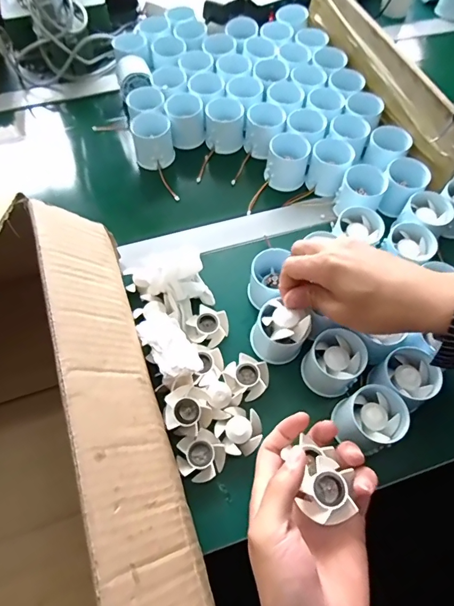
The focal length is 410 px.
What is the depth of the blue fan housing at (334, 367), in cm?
40.2
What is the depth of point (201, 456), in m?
0.365
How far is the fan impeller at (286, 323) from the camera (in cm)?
39.2
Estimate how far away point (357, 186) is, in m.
0.485
